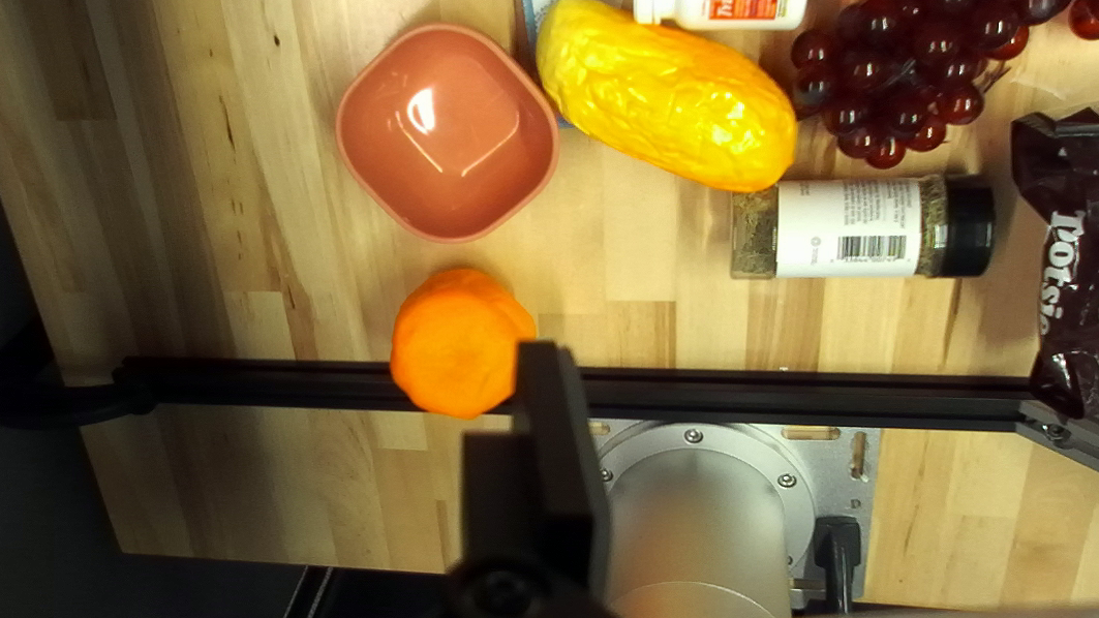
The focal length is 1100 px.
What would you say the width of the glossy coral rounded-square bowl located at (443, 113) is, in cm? About 9.5 centimeters
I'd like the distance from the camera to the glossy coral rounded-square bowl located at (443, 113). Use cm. About 51.3 centimeters
